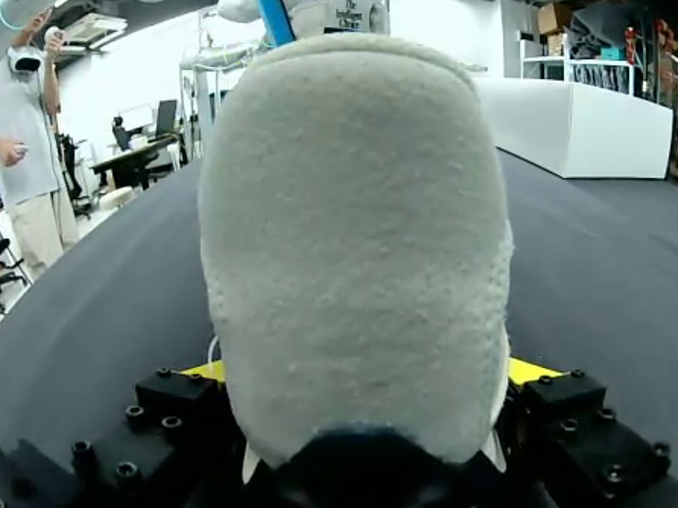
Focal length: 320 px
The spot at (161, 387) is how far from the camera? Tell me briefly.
Estimated at 0.07 m.
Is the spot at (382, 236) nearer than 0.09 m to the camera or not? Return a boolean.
true
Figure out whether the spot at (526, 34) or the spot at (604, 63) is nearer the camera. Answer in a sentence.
The closer one is the spot at (604, 63).
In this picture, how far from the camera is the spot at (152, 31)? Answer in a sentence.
It's about 3.47 m away.
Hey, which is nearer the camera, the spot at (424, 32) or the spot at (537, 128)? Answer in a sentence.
The spot at (537, 128) sits closer.
